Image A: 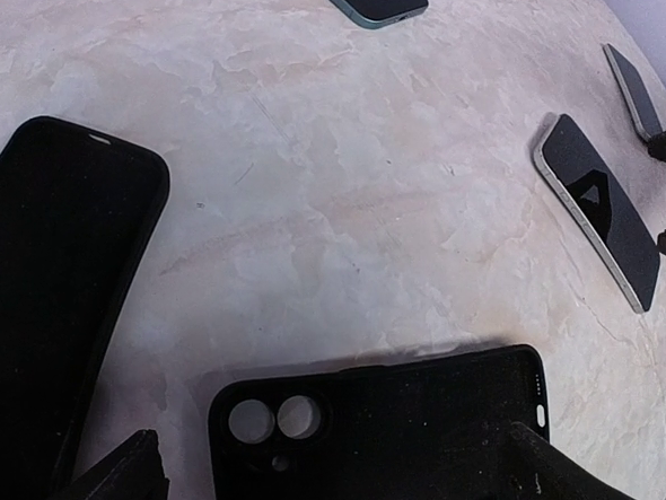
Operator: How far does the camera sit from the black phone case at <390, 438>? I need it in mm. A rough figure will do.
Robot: 143mm
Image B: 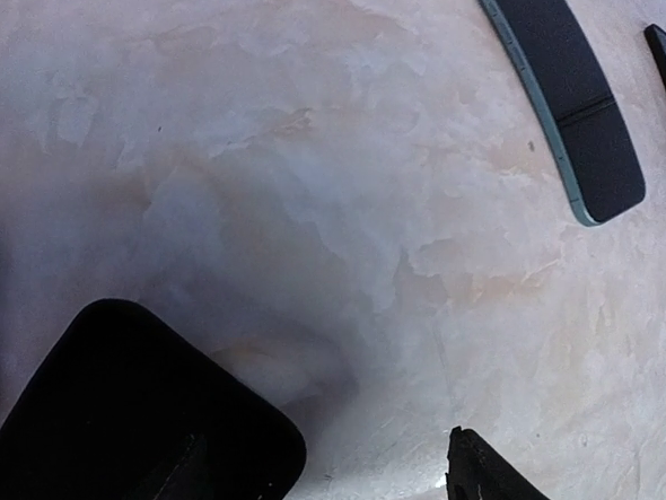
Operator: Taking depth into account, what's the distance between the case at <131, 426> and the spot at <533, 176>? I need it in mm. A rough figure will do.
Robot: 173mm
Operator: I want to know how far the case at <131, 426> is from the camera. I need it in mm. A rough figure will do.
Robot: 92mm
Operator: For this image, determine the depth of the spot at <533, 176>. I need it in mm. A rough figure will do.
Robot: 154mm
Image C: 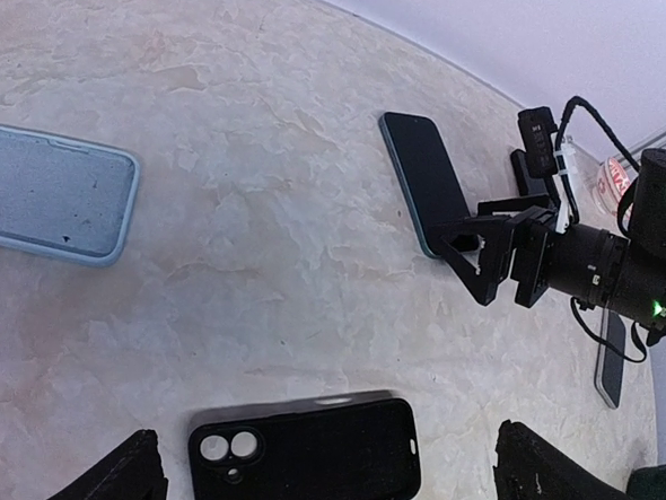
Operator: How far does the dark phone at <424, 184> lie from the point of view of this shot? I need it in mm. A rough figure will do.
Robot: 353mm
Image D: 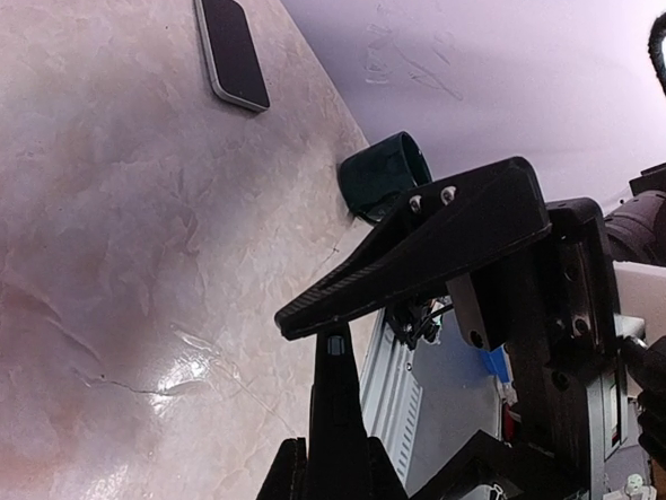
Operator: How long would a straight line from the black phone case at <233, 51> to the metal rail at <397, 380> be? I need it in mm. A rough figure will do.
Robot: 386mm
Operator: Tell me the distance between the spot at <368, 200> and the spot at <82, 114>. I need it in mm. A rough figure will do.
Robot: 309mm
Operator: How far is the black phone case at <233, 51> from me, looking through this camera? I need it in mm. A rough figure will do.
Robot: 334mm
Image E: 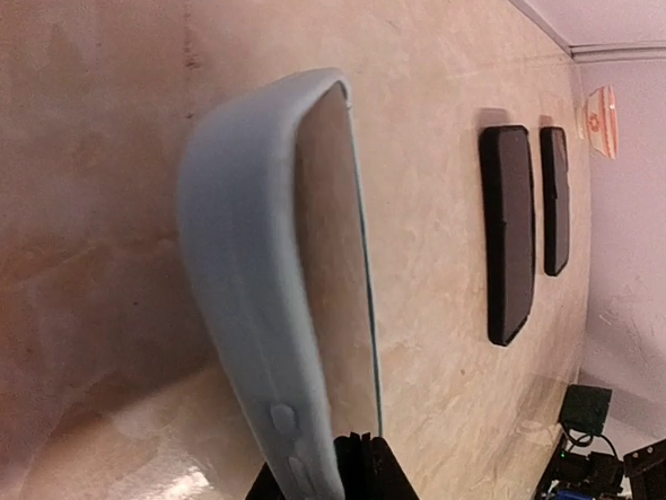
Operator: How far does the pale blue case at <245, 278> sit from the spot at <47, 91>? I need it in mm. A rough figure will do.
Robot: 70mm
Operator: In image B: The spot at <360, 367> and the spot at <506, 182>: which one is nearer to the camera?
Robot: the spot at <360, 367>
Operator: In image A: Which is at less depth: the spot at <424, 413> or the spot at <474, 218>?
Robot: the spot at <424, 413>
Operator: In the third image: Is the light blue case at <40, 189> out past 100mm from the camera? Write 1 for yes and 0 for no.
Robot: 1
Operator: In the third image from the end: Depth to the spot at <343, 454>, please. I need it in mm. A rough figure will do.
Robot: 232mm
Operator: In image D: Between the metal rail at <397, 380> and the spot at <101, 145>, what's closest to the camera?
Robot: the spot at <101, 145>
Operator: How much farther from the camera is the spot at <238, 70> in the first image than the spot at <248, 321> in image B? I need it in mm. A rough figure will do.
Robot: 64mm
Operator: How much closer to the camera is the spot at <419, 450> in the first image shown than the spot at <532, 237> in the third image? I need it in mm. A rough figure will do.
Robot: 113mm
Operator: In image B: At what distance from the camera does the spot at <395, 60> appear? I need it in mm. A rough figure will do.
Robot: 142mm
